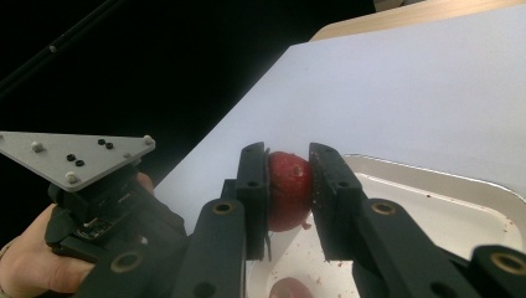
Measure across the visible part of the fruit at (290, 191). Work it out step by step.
Real span ~ 2.8 cm
Edges: (289, 229), (291, 154)
Apparent span = sqrt((291 - 289)**2 + (229 - 154)**2) = 75 px
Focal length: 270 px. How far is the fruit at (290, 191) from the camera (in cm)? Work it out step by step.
Depth = focal length * real span / apparent span = 270 * 2.8 / 75 = 10.1 cm
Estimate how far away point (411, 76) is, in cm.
29.3
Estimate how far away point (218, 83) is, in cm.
104.7
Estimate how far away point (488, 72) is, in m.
0.237
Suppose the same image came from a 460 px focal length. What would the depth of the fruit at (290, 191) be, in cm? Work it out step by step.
Depth = focal length * real span / apparent span = 460 * 2.8 / 75 = 17.2 cm
